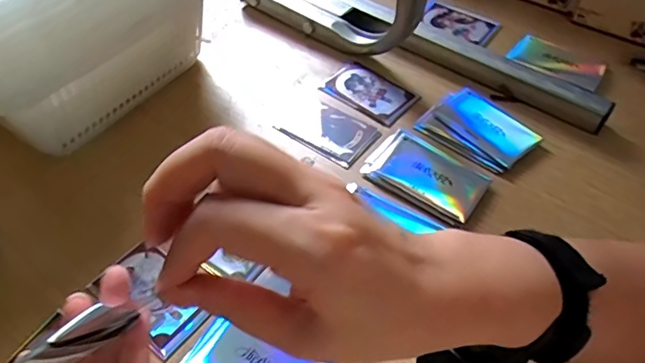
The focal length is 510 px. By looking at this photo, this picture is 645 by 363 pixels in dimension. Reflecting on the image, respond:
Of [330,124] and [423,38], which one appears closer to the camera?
[330,124]

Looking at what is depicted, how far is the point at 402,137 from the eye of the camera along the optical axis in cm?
49.5

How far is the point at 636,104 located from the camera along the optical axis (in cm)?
52.1

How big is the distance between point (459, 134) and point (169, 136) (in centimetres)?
28.4

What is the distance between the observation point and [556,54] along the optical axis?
0.569 meters

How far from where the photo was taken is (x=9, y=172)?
476 millimetres

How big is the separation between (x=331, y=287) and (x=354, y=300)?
0.012 m

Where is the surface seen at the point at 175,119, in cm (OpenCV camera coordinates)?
(-15.1, -6.3, 52.1)

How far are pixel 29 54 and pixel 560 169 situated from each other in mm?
455

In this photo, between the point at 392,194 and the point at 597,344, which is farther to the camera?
the point at 392,194

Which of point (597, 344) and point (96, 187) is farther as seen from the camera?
point (96, 187)

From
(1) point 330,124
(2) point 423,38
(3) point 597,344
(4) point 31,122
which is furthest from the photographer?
(2) point 423,38

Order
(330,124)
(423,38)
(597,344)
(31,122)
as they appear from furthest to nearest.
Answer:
(423,38) → (330,124) → (31,122) → (597,344)

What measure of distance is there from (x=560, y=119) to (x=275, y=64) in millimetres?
310

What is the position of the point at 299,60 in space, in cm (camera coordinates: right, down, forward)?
(-2.7, -13.9, 58.6)

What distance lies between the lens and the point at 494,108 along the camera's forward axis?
0.507 m

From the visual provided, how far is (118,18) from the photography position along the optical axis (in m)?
0.434

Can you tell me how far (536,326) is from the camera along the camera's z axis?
245mm

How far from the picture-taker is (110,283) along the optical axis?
0.233m

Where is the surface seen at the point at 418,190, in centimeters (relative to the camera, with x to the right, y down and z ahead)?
(8.5, 0.8, 45.4)

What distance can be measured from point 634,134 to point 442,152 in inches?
7.47

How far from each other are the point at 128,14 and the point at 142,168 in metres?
0.138

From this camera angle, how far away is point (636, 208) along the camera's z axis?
1.463 ft
